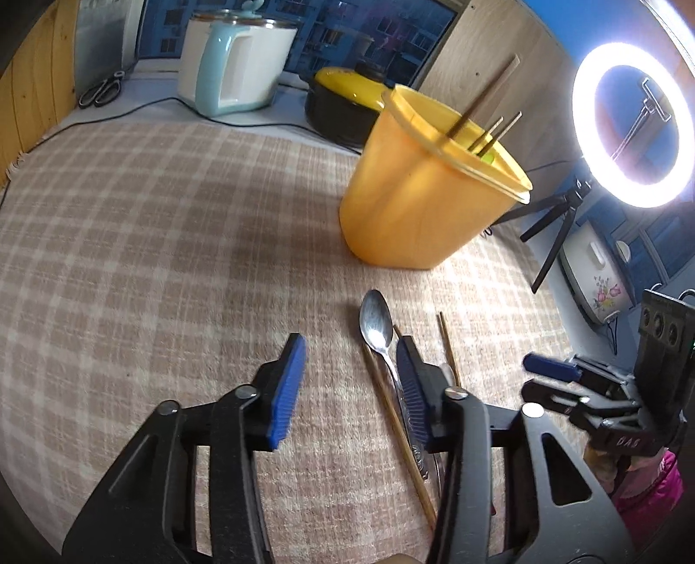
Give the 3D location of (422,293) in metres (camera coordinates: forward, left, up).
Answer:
(0.264, -0.075, -0.020)

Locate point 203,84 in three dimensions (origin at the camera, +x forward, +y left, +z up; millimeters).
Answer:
(222, 172, 225)

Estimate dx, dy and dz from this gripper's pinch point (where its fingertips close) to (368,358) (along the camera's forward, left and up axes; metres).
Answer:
(0.070, -0.016, -0.030)

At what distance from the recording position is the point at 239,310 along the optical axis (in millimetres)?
181

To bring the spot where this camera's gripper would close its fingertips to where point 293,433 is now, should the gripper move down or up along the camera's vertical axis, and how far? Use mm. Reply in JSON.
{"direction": "down", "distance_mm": 69}

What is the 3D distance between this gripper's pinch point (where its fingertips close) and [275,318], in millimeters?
79

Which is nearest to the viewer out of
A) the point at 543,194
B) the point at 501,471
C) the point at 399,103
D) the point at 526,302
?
the point at 399,103

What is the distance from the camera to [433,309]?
258 mm

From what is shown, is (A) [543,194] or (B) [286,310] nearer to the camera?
(B) [286,310]

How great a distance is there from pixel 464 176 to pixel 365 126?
9.09 inches

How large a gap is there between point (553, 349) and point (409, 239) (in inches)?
12.60

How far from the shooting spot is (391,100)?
0.520 feet

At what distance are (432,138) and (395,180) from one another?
0.044m

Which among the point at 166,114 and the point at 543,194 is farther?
the point at 543,194

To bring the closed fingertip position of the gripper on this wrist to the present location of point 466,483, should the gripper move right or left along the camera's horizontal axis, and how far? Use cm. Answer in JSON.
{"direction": "right", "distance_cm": 2.4}

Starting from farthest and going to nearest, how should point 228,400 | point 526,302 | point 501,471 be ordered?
point 526,302 → point 501,471 → point 228,400

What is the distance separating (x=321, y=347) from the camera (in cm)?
19.2

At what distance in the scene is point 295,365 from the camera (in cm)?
9.8

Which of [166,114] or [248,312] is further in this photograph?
[166,114]

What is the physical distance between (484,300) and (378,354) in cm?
17.9

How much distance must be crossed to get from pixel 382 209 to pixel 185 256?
6.29 inches

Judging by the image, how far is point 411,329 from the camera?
0.767 feet

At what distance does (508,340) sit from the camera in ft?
0.930

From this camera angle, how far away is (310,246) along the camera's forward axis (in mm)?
238

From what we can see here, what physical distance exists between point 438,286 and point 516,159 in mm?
488

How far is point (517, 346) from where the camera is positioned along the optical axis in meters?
0.286

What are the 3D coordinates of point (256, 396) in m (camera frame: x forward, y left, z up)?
(0.072, 0.028, -0.037)
